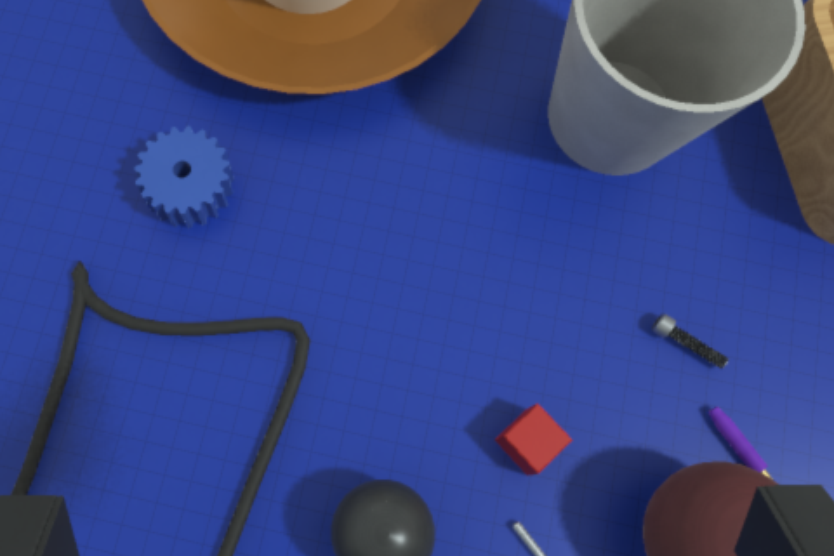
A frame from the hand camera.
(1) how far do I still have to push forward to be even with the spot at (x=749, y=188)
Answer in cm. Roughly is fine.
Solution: The spot at (x=749, y=188) is 25 cm ahead.
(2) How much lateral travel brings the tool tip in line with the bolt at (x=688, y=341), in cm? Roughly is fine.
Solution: Maybe 14 cm to the right.
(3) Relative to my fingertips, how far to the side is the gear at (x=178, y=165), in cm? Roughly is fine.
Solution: Maybe 8 cm to the left.
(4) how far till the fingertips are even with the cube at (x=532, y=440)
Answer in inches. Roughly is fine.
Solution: 6 in forward.
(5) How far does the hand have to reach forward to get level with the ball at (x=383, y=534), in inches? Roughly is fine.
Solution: I'd say 5 in.
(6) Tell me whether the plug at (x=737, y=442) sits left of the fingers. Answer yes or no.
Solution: no
